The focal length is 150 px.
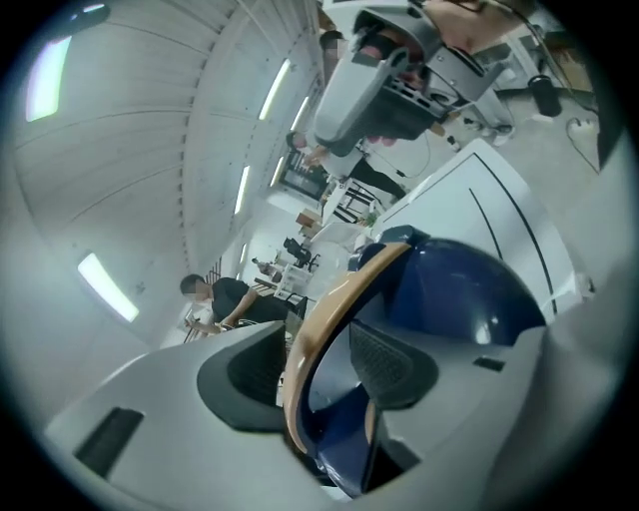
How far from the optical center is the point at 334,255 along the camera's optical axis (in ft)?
10.448

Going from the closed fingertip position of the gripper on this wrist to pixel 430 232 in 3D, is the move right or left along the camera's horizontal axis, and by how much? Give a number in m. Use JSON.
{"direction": "right", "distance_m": 0.325}

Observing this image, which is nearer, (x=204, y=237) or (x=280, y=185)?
(x=204, y=237)

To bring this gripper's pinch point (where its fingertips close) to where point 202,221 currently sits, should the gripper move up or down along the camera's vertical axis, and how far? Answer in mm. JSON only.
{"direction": "up", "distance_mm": 663}

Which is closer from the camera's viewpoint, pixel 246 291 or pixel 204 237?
pixel 246 291

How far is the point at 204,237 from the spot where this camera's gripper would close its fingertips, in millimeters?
3896

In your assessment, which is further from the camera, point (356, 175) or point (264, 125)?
point (264, 125)

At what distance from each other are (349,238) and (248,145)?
338.3 centimetres

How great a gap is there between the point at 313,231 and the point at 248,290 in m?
4.028

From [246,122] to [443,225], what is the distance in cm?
358.2

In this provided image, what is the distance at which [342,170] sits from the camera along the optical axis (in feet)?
5.057

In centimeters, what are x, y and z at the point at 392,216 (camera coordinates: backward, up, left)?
(-57.3, 14.2, -30.8)

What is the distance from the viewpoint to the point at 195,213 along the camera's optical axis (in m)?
2.048

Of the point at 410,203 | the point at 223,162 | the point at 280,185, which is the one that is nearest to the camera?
the point at 410,203

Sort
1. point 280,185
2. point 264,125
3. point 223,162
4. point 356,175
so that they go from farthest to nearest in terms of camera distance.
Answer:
point 280,185 → point 264,125 → point 223,162 → point 356,175

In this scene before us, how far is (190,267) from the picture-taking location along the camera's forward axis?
9.116 ft

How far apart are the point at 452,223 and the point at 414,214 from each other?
15.9 centimetres

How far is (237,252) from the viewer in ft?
15.973

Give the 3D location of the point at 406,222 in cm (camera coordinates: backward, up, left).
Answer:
(-48.7, 10.1, -31.8)

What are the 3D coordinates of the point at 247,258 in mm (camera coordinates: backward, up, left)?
(-4975, -302, 2476)

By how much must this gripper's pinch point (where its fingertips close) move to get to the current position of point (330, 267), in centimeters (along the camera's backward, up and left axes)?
(-299.1, -31.3, -26.4)

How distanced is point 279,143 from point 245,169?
2522mm

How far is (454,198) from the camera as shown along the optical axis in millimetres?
328

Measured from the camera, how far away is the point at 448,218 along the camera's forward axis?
0.336 metres

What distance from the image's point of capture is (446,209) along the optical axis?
0.348 meters

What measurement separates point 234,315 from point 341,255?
2178 mm

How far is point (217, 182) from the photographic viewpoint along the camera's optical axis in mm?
2550
